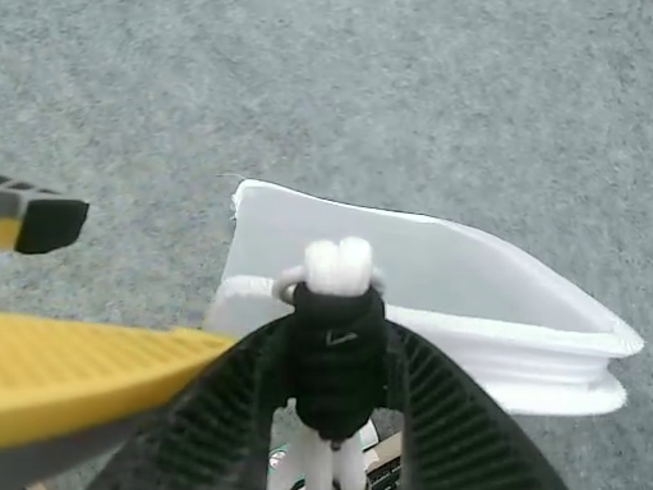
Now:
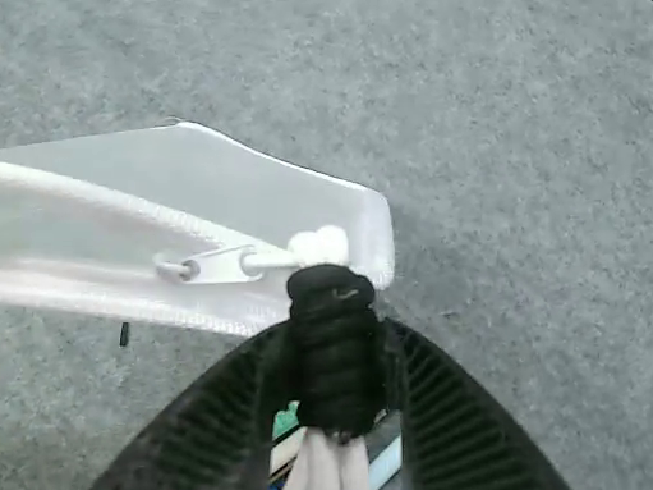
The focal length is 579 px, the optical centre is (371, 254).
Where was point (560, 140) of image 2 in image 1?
[638, 211]
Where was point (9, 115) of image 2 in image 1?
[116, 114]
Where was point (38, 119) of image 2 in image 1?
[143, 121]
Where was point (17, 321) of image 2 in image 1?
[95, 313]
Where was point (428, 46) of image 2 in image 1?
[519, 102]
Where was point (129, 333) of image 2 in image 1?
hidden
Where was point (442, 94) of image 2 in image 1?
[527, 150]
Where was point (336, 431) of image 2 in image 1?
moved
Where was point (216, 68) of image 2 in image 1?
[315, 96]
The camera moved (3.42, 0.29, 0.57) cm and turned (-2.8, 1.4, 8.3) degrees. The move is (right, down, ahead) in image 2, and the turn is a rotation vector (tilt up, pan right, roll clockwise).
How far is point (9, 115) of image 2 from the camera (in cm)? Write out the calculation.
Match in image 1: (116, 114)
Lens distortion: small
Without the rotation = (116, 114) rotated by (2.8, -1.4, -8.3) degrees = (76, 122)
Disparity in x = 76 - 9 = 67 px
Pixels from centre = 76 - 371 = -295 px
Depth = (focal length * move right - pixels from centre * move ahead) / disparity = (579 * 3.42 - (-295) * 0.57) / 67 = (1980.18 - (-168.15)) / 67 = 2148.33 / 67 = 32.1 cm
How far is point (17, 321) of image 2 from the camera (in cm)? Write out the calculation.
Match in image 1: (95, 313)
Lens distortion: small
Without the rotation = (95, 313) rotated by (2.8, -1.4, -8.3) degrees = (89, 326)
Disparity in x = 89 - 17 = 72 px
Pixels from centre = 89 - 371 = -282 px
Depth = (focal length * move right - pixels from centre * move ahead) / disparity = (579 * 3.42 - (-282) * 0.57) / 72 = (1980.18 - (-160.74)) / 72 = 2140.92 / 72 = 29.7 cm
